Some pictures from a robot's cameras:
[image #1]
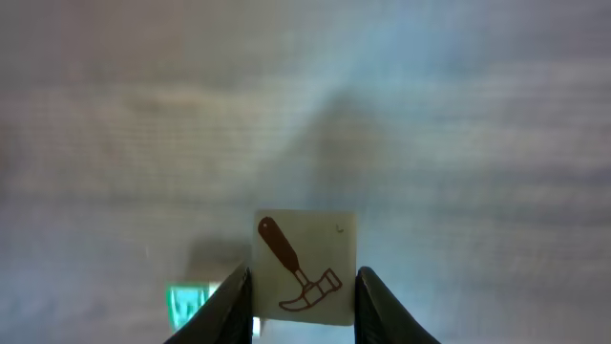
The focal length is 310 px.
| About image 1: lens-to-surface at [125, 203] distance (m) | 0.223 |
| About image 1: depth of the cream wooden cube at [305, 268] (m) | 0.091 |
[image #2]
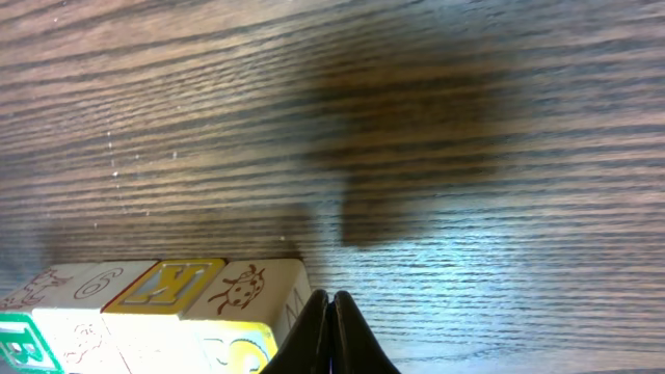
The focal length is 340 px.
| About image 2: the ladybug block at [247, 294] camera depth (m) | 0.103 |
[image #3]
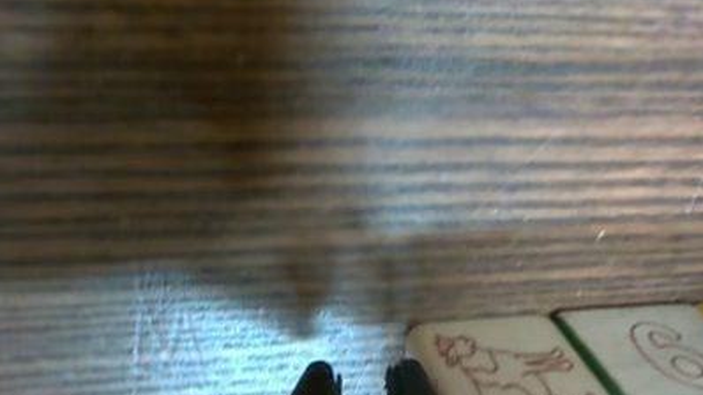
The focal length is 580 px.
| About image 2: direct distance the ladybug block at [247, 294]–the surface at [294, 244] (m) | 0.022 |
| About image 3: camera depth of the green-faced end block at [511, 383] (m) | 0.094 |
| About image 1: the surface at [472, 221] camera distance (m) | 0.185 |
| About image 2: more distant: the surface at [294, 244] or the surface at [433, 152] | surface at [294, 244] |
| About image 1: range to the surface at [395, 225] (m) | 0.193 |
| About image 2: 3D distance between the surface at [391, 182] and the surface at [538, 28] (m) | 0.051 |
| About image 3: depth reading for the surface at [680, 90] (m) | 0.097 |
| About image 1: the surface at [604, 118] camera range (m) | 0.166 |
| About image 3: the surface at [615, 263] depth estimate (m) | 0.110 |
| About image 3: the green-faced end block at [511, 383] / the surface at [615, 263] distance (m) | 0.035 |
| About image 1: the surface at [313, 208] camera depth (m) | 0.204 |
